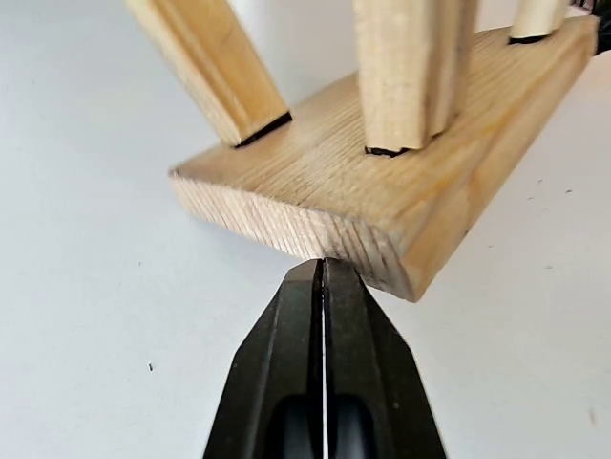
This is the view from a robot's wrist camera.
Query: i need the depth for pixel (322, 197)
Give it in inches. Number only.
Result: 3.5
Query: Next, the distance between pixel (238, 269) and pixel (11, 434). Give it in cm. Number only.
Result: 9.7
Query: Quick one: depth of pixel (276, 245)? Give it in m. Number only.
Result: 0.113
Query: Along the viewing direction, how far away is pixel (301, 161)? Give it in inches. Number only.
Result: 4.4
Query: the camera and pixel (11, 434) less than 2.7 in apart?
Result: No
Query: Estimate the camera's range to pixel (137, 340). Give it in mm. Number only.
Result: 118
